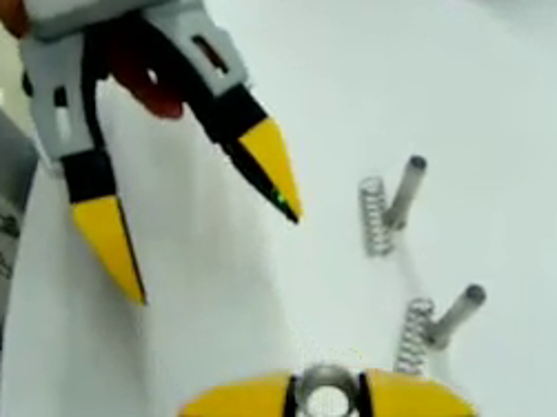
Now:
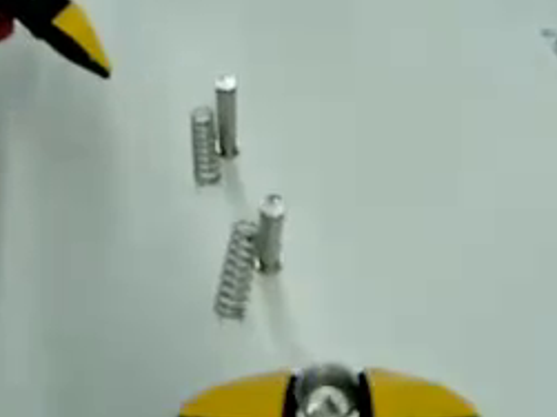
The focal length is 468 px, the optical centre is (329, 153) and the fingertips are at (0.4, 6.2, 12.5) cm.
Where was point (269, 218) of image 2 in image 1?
[468, 306]
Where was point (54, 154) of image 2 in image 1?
[201, 233]
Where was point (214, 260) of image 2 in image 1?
[382, 328]
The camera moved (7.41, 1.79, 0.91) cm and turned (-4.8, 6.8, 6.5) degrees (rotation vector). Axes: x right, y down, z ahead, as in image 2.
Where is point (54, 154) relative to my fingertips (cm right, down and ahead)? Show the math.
Same point in image 1: (201, 233)
Lens distortion: too large to triangulate
Depth by eye ~ 27.1 cm
Right of the camera ~ -18.2 cm
Down from the camera ~ 0.0 cm
From the fingertips = (right, down, depth) - fingertips = (-18.2, 0.0, 27.1) - (0.4, 6.2, 12.5) = (-18.6, -6.2, 14.6) cm
Is that point where the fingertips would close? no
